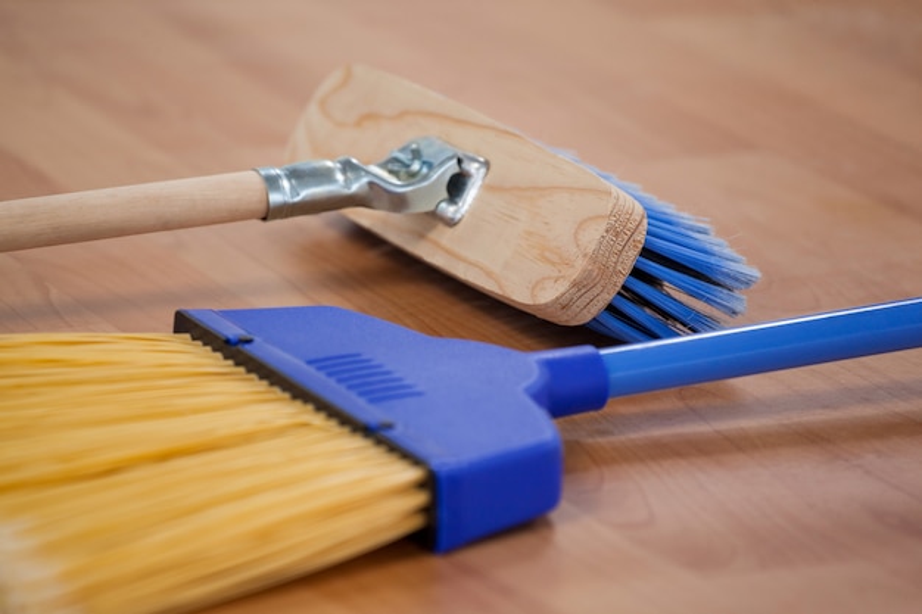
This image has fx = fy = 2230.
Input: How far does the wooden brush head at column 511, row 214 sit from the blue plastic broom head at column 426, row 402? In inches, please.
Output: 7.5
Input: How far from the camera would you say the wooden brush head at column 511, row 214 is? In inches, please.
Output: 42.1
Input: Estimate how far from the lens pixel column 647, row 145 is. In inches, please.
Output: 52.1
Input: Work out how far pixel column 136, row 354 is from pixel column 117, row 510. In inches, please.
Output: 4.4
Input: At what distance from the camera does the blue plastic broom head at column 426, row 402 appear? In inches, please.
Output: 35.5
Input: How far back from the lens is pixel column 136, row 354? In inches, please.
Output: 36.8
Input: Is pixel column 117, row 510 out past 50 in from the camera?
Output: Nope.
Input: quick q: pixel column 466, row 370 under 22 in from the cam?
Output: Nope.
